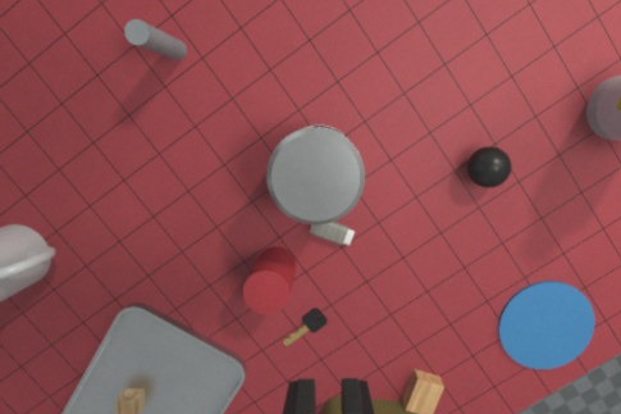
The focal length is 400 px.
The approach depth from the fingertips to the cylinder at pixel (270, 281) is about 184 mm.
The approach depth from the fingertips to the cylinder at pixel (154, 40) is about 191 mm.
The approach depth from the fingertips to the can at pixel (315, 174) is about 147 mm.
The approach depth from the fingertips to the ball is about 217 mm.
